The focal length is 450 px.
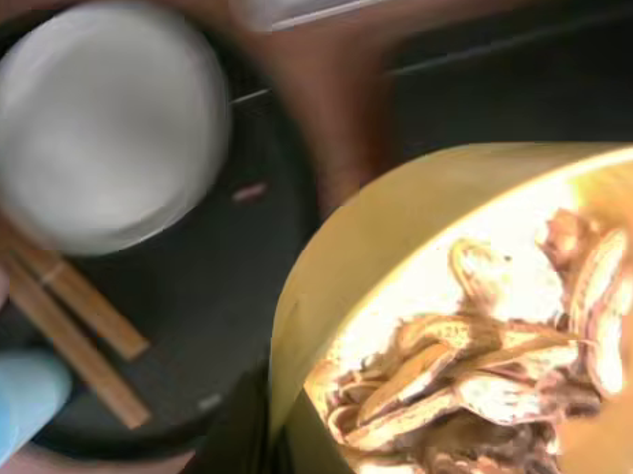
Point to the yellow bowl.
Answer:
[383,302]

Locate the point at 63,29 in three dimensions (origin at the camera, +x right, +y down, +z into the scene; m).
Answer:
(-0.202, -0.167, 0.332)

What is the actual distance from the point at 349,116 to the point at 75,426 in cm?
33.0

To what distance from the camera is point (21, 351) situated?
34.1cm

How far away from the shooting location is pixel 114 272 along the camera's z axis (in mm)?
341

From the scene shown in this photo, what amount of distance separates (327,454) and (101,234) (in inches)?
12.93

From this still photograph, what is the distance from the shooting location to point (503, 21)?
34.7 centimetres

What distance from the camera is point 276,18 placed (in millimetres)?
346

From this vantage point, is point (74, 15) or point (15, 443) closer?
point (15, 443)

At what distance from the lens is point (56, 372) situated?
1.055ft

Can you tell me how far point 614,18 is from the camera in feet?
1.133

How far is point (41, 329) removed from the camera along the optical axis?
0.341m

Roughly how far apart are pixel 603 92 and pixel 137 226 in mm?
364

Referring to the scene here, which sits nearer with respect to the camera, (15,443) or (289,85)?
(15,443)

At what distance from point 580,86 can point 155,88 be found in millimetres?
322

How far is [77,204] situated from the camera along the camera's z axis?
339 millimetres

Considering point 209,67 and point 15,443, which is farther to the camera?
point 209,67

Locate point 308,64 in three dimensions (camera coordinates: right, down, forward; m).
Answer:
(-0.007, -0.135, 0.347)
